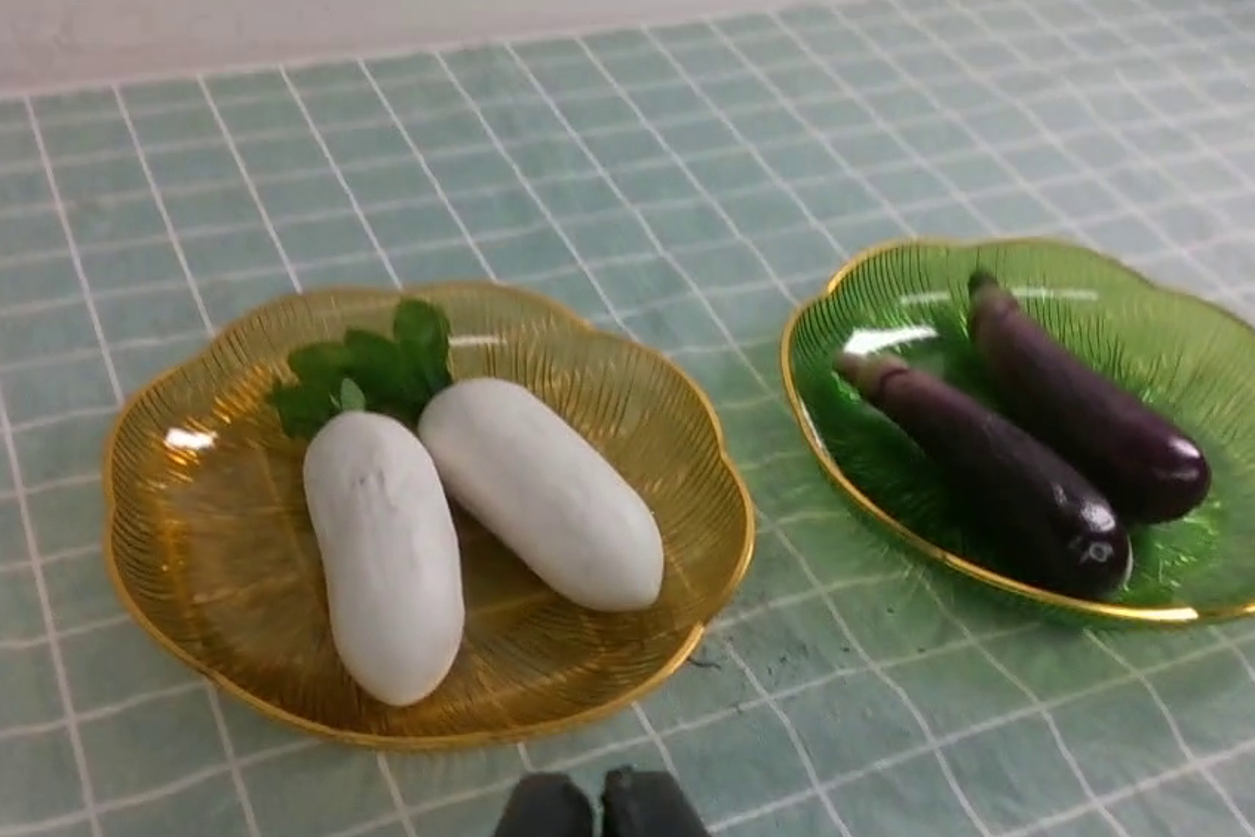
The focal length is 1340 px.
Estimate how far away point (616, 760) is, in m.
0.469
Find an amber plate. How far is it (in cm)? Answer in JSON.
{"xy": [214, 560], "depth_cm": 51.5}
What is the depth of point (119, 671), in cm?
47.9
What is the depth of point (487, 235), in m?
0.700
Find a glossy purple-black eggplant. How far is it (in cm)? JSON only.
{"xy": [1104, 429], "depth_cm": 57.5}
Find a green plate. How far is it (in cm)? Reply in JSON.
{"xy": [1249, 552], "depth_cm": 57.4}
